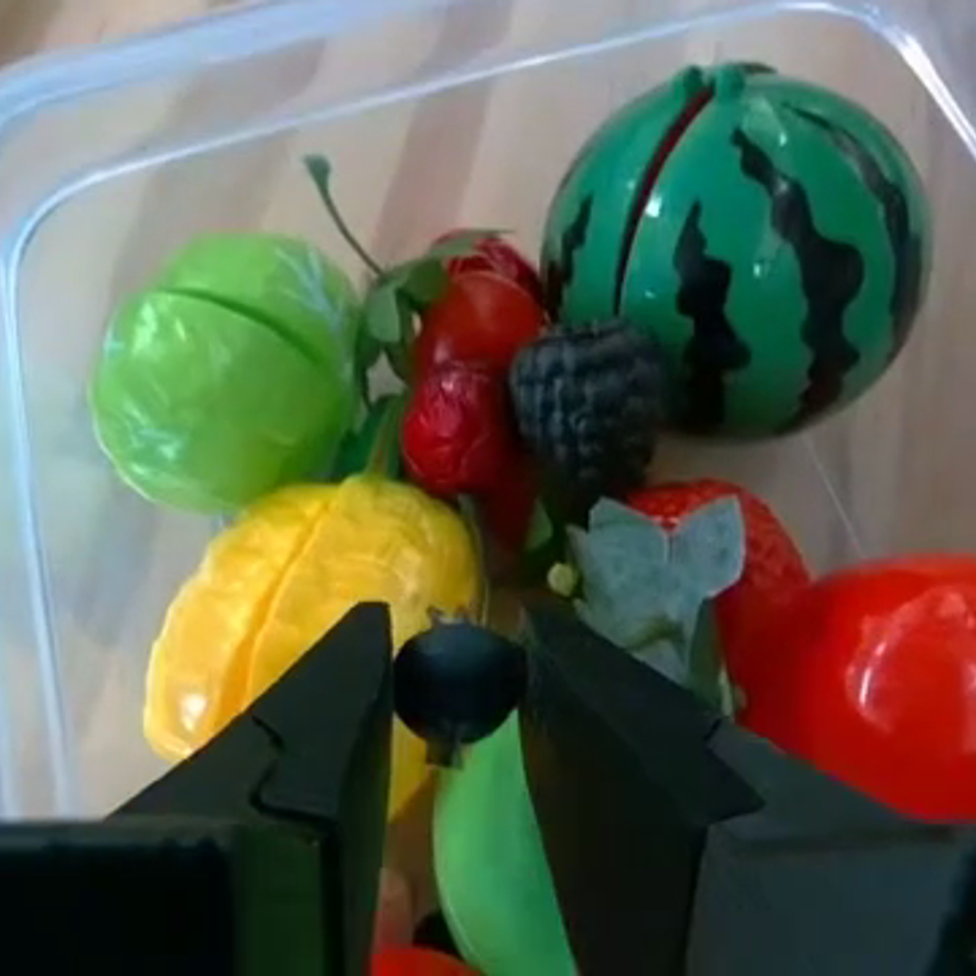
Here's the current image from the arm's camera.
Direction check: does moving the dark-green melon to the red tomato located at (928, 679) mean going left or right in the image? right
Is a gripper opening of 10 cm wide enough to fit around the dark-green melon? Yes
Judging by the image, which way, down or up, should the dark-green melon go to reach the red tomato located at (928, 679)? down
